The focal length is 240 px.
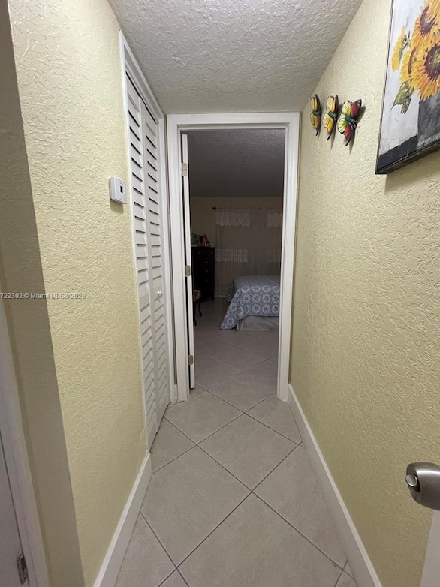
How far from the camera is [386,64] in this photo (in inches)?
29.1

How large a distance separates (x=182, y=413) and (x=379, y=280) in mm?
1625

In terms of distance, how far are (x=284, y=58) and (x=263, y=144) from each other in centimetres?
144

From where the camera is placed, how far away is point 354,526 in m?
0.91

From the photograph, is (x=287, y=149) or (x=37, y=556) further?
(x=287, y=149)

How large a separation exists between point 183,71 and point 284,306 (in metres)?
1.50

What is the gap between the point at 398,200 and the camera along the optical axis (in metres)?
0.70

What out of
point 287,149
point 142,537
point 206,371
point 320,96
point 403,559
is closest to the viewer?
point 403,559

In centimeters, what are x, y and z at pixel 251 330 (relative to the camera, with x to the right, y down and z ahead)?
(46, 55, 354)

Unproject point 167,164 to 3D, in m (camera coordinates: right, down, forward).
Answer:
(-0.36, -0.89, 1.70)

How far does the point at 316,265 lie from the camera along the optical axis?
53.8 inches

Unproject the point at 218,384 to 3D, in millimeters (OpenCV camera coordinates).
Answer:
(-13, 836, 2198)

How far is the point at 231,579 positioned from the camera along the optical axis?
0.89 meters

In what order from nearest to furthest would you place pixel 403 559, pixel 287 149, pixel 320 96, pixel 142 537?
pixel 403 559
pixel 142 537
pixel 320 96
pixel 287 149

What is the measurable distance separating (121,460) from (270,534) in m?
0.72

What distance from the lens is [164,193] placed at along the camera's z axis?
5.56 feet

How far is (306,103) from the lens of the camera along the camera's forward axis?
1485mm

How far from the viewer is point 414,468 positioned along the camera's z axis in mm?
370

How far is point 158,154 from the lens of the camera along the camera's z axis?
5.37ft

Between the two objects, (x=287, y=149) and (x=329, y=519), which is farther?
(x=287, y=149)

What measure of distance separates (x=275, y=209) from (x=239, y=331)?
3.26 metres

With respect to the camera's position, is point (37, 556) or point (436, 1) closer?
point (436, 1)

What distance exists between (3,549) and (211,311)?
13.0 feet
